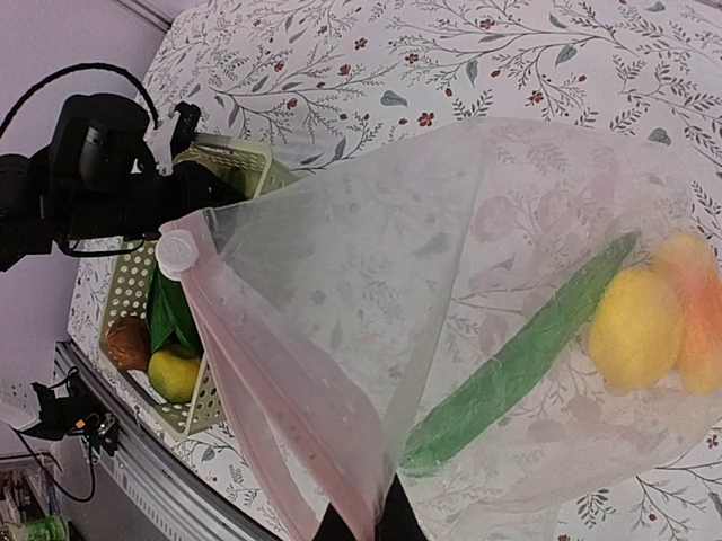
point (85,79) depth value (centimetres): 56
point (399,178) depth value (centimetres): 34
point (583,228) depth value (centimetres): 27
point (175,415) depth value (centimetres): 34
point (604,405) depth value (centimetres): 23
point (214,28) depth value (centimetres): 53
